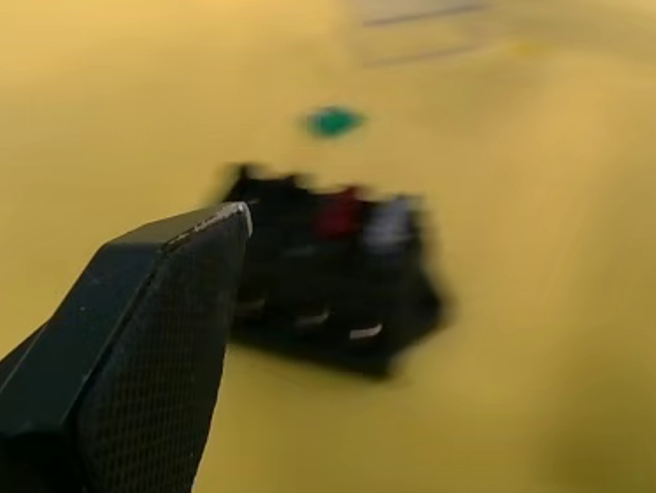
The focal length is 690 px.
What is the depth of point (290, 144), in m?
0.282
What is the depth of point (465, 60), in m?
0.336
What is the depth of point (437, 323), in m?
0.200
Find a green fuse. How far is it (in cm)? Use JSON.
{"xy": [332, 121], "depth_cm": 29.5}
